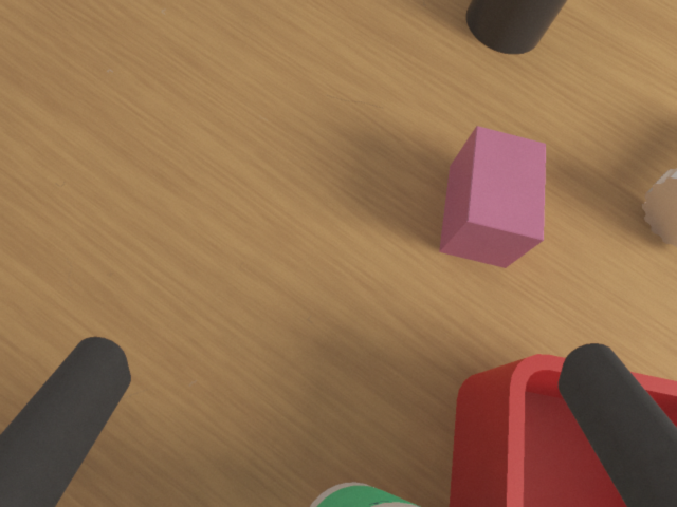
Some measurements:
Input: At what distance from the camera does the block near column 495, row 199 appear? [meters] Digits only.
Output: 0.208
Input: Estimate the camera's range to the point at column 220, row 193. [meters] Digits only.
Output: 0.230
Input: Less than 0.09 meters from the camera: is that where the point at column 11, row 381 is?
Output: no
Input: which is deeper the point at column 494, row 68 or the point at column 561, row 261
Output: point at column 494, row 68
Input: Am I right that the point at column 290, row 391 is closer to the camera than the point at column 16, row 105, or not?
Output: yes
